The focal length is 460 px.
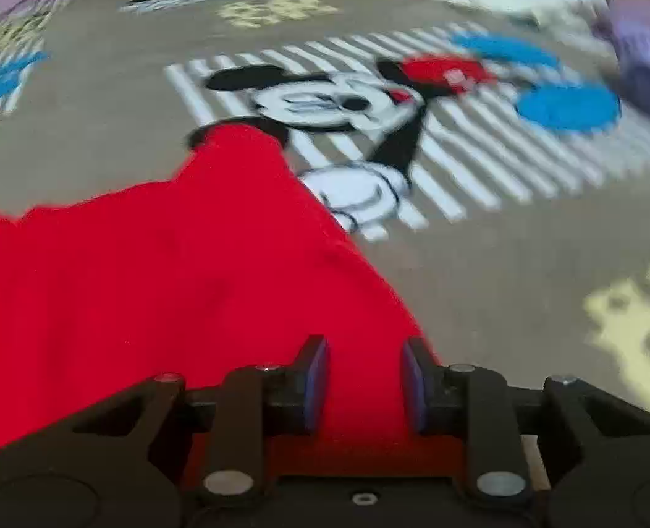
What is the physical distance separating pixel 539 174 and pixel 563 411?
0.716 ft

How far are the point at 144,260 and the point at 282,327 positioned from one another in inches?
2.99

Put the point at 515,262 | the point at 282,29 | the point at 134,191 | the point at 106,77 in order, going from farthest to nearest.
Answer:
the point at 282,29
the point at 106,77
the point at 134,191
the point at 515,262

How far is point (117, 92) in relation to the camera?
35.5 cm

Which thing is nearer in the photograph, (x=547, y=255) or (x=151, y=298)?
(x=151, y=298)

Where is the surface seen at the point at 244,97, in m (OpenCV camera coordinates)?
(-0.063, -0.125, 0.330)

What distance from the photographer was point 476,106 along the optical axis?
32.0 cm

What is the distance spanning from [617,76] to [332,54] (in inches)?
11.65

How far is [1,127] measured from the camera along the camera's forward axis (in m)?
0.33

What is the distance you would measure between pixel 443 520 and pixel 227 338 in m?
0.13

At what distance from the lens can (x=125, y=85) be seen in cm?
36.6

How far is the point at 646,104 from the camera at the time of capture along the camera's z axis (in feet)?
1.09

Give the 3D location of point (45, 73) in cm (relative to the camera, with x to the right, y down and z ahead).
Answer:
(-31.9, -20.5, 41.6)

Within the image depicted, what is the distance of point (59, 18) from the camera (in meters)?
0.62

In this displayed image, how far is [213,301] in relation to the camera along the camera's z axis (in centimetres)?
18.2

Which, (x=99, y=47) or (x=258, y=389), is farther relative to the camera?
(x=99, y=47)

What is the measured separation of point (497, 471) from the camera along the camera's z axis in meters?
0.06

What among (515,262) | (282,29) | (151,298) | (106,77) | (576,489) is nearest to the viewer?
(576,489)

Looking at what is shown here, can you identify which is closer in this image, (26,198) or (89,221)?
(89,221)

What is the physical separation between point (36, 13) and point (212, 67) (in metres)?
0.67

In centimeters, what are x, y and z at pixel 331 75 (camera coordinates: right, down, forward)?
(0.3, -15.4, 35.8)

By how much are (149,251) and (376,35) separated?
13.79 inches

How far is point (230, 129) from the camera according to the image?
0.24m
